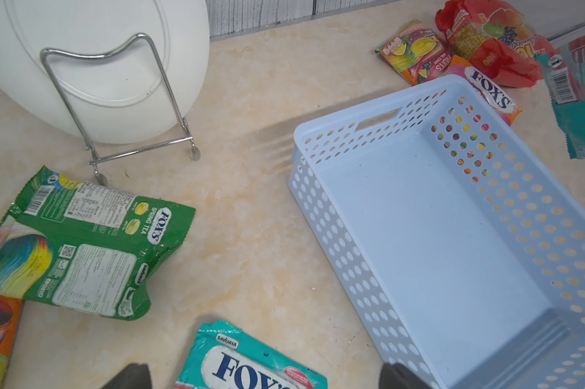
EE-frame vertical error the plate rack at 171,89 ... up: 0.09m
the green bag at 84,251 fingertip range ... 0.23m
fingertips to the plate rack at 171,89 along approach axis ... 0.22m
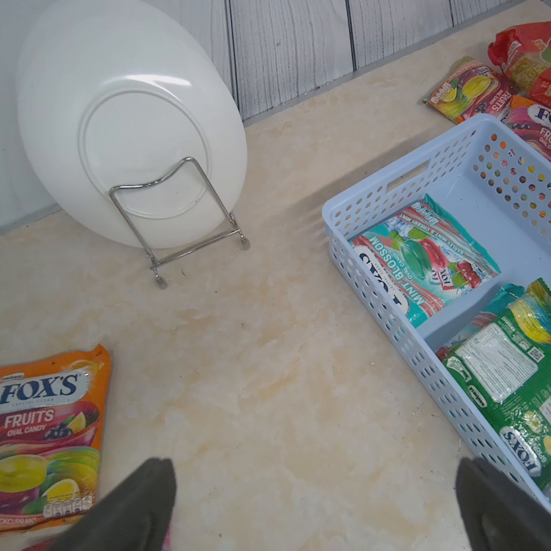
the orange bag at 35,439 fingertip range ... 0.34m
